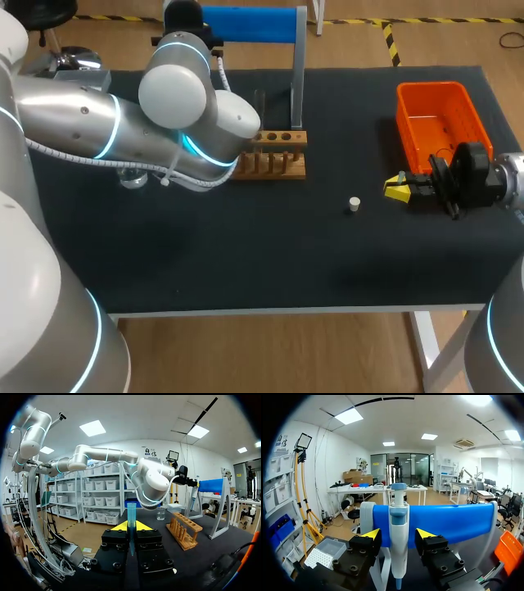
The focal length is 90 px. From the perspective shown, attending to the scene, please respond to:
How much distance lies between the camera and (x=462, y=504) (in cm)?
257.2

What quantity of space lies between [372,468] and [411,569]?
6.018 m

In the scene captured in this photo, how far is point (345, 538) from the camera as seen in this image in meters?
1.265

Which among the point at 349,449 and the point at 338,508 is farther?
the point at 349,449

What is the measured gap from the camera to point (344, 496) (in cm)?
264.6

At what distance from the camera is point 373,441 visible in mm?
3356

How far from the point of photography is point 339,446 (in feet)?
6.890

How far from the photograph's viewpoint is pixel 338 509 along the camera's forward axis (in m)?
2.276

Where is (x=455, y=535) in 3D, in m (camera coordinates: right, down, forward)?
(0.100, 0.067, 0.114)

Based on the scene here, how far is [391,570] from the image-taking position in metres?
0.227

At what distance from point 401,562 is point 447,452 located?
204.93 inches

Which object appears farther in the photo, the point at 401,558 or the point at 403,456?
the point at 403,456

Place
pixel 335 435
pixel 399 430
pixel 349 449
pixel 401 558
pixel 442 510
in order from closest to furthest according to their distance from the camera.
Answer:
1. pixel 401 558
2. pixel 442 510
3. pixel 335 435
4. pixel 399 430
5. pixel 349 449

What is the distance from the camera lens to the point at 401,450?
5.114m

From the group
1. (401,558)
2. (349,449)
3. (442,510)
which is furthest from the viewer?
(349,449)

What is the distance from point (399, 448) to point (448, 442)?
3.029 m

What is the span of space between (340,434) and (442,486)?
16.630 feet

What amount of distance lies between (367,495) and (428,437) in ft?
11.355

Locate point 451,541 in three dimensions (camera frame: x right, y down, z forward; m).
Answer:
(0.093, 0.078, 0.116)

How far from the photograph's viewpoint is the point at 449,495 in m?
3.676

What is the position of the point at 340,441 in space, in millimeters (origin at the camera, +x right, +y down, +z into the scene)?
(-2042, -2012, 2119)

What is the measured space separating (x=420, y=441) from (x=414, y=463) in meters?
1.795

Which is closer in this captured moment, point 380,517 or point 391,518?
point 391,518
